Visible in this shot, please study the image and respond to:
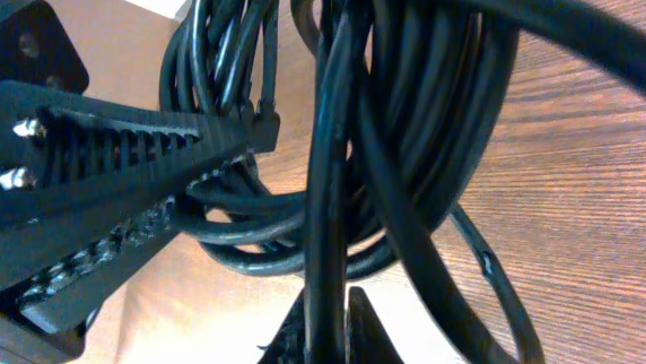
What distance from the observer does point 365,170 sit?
2.95 inches

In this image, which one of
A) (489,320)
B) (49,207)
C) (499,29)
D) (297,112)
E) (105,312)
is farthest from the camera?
(105,312)

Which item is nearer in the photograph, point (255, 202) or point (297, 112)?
point (255, 202)

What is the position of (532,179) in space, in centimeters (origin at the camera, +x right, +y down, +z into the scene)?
(10.5, -0.1, 17.9)

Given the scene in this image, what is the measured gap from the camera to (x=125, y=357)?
726 millimetres

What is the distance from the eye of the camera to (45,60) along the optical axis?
159 millimetres

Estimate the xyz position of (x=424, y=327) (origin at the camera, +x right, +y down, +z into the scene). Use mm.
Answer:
(60, 86, 216)

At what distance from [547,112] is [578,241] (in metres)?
0.064

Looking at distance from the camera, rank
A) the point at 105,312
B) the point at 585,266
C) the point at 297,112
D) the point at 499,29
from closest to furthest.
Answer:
1. the point at 499,29
2. the point at 585,266
3. the point at 297,112
4. the point at 105,312

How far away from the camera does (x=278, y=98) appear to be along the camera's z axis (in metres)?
0.401

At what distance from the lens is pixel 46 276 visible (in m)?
0.105

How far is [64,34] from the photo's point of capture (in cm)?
16.8

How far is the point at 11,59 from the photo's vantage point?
143 millimetres

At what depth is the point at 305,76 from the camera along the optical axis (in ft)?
1.198

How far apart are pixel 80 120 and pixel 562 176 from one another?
0.649 feet

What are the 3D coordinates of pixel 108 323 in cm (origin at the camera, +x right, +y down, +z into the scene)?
(-45.2, 30.0, 78.5)

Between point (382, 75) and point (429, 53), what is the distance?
0.010 meters

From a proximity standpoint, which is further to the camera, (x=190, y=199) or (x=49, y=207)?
(x=190, y=199)

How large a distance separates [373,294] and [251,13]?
0.628ft

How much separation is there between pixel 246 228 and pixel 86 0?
922 millimetres

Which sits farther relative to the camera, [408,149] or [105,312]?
[105,312]

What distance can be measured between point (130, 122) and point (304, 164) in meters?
0.226

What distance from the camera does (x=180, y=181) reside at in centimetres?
11.3
